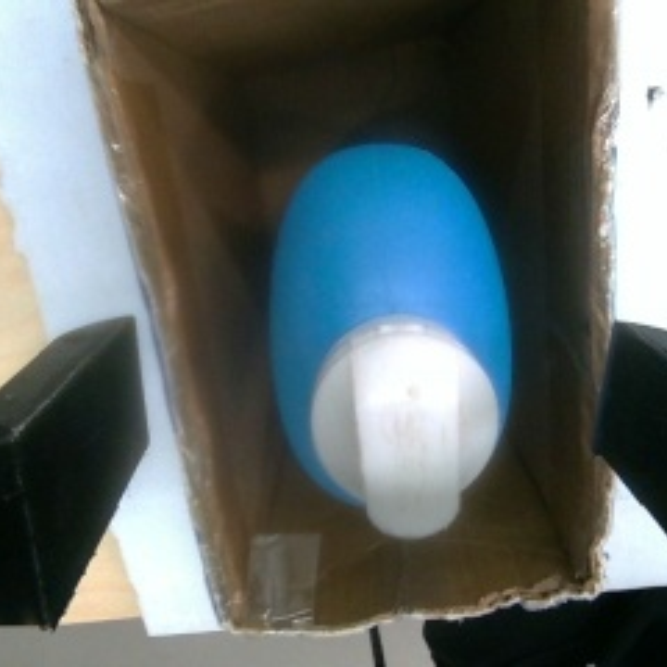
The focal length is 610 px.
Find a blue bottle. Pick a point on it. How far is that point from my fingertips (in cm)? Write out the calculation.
Where the fingertips would meet: pixel (363, 374), depth ≈ 11.4 cm
Blue bottle: pixel (390, 293), depth ≈ 11.8 cm
Forward = object depth − fingertip depth = 11.8 − 11.4 = 0.4 cm
Right of the fingertips ≈ 0.6 cm
Down from the fingertips ≈ -1.5 cm
Distance = √(forward² + right² + down²) = √(0.4² + 0.6² + (-1.5)²) = 1.7 cm
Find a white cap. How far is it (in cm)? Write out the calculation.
Position in the image: (401, 429)
Edges: (342, 485), (470, 357)
Apparent size = √((470 − 342)² + (485 − 357)²) = 181 px
Real size ≈ 3.2 cm
Distance from the camera = focal length × real size ÷ apparent size = 610 × 3.2 ÷ 181 = 10.8 cm
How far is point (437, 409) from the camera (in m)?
0.098
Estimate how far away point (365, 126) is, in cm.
27.1
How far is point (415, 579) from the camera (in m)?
0.163
